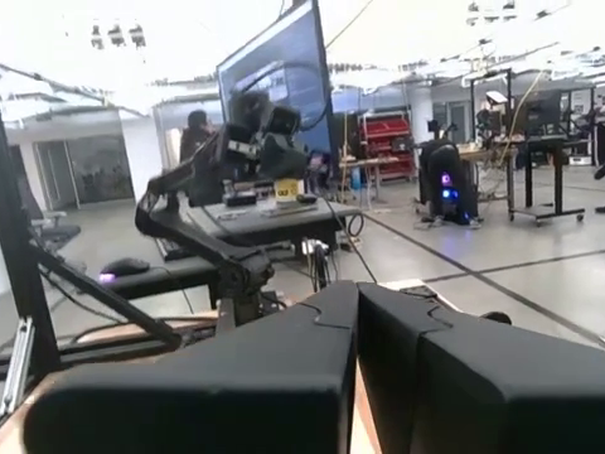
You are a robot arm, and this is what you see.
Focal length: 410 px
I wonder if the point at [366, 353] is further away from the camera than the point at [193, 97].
no
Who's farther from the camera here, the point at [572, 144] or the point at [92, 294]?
the point at [572, 144]
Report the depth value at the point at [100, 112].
roughly 4.49 metres
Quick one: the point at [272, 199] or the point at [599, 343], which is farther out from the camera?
the point at [599, 343]
